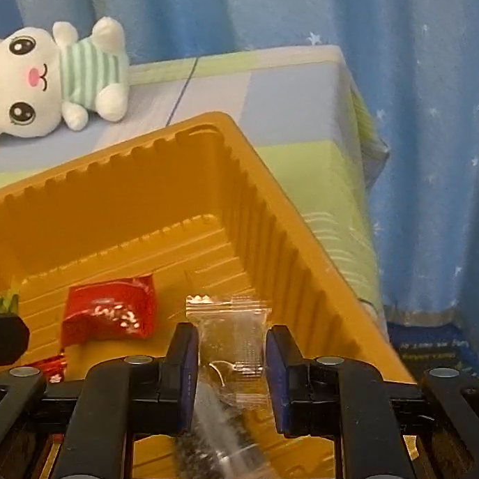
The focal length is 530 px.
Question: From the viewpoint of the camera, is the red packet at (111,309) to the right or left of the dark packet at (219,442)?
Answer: left

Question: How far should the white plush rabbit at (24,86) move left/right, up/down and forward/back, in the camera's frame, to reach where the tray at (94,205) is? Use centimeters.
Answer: right: 12.2 cm; down: 12.8 cm; back: 15.3 cm

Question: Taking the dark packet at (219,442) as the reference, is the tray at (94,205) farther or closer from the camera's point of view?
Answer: farther

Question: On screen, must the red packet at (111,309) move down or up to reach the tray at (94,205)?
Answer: up

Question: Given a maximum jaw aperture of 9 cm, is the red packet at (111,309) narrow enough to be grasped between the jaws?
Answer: yes

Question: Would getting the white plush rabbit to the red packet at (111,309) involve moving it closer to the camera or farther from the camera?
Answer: closer

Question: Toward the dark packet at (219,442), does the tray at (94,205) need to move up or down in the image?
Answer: down

